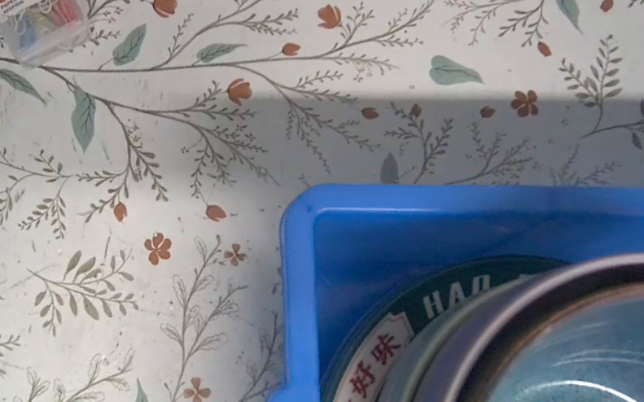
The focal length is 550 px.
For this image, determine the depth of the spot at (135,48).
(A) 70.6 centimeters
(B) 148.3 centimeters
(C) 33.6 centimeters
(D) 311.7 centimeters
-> (C) 33.6 centimeters
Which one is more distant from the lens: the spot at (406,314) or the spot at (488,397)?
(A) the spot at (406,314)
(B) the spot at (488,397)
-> (A) the spot at (406,314)
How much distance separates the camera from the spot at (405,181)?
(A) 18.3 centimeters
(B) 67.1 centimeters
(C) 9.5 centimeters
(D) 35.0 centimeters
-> (D) 35.0 centimeters
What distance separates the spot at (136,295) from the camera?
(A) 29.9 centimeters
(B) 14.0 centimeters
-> (A) 29.9 centimeters
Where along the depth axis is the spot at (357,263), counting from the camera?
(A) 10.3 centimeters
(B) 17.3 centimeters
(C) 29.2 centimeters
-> (C) 29.2 centimeters
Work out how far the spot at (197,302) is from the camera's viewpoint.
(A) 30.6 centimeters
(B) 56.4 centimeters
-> (A) 30.6 centimeters
